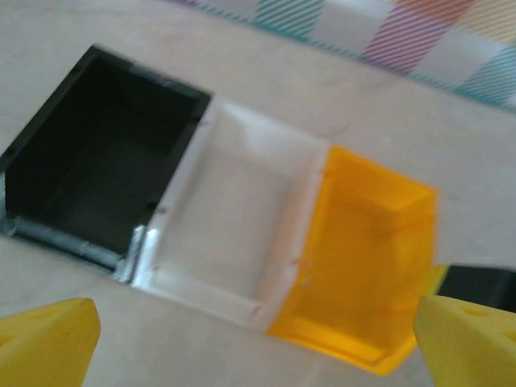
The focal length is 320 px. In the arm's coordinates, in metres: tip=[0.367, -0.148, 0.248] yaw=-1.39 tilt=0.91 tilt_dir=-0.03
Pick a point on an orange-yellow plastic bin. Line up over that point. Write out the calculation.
Orange-yellow plastic bin: at (363, 267)
Spot straight below the gripper: (190, 331)
Gap right in the image ≈ 0.184 m
Gap up in the image ≈ 0.065 m
Image right, in the arm's axes = (cos(yaw), sin(yaw)) = (cos(-1.39), sin(-1.39)) = (0.180, -0.984)
Image up, in the arm's axes = (-sin(yaw), cos(yaw)) = (0.984, 0.180)
Move = gap right × image right + gap up × image up = 0.184 × (0.180, -0.984) + 0.065 × (0.984, 0.180) = (0.097, -0.169) m
New position = tip + move = (0.367, -0.148) + (0.097, -0.169) = (0.464, -0.317) m
Length of the move = √(0.097² + (-0.169)²) = 0.195 m
Lined up before moving (within 0.02 m)? 0.195 ≥ 0.02, so no
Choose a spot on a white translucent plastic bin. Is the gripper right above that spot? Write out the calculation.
White translucent plastic bin: at (235, 234)
Spot straight below the gripper: (190, 331)
Gap right in the image ≈ 0.039 m
Gap up in the image ≈ 0.095 m
Image right, in the arm's axes = (cos(yaw), sin(yaw)) = (cos(-1.39), sin(-1.39)) = (0.180, -0.984)
Image up, in the arm's axes = (-sin(yaw), cos(yaw)) = (0.984, 0.180)
Move = gap right × image right + gap up × image up = 0.039 × (0.180, -0.984) + 0.095 × (0.984, 0.180) = (0.100, -0.021) m
New position = tip + move = (0.367, -0.148) + (0.100, -0.021) = (0.467, -0.169) m
Length of the move = √(0.100² + (-0.021)²) = 0.102 m
Lined up (within 0.02 m)? 0.102 ≥ 0.02, so no
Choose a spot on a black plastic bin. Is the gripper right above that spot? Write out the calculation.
Black plastic bin: at (97, 178)
Spot straight below the gripper: (190, 331)
Gap right in the image ≈ -0.104 m
Gap up in the image ≈ 0.144 m
Image right, in the arm's axes = (cos(yaw), sin(yaw)) = (cos(-1.39), sin(-1.39)) = (0.180, -0.984)
Image up, in the arm's axes = (-sin(yaw), cos(yaw)) = (0.984, 0.180)
Move = gap right × image right + gap up × image up = -0.104 × (0.180, -0.984) + 0.144 × (0.984, 0.180) = (0.123, 0.128) m
New position = tip + move = (0.367, -0.148) + (0.123, 0.128) = (0.490, -0.020) m
Length of the move = √(0.123² + 0.128²) = 0.178 m
Lined up (within 0.02 m)? 0.178 ≥ 0.02, so no
